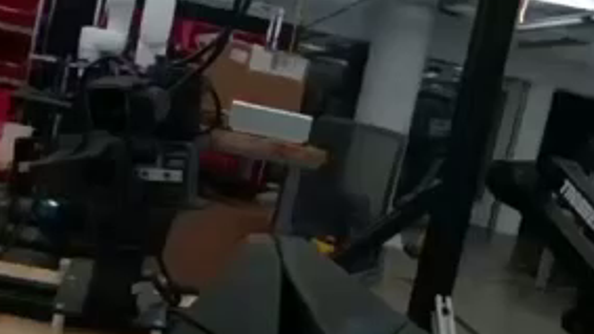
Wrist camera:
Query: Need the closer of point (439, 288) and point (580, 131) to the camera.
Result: point (439, 288)
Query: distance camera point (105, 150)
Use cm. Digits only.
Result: 54.2
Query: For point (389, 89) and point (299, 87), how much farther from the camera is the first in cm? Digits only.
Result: 221.4
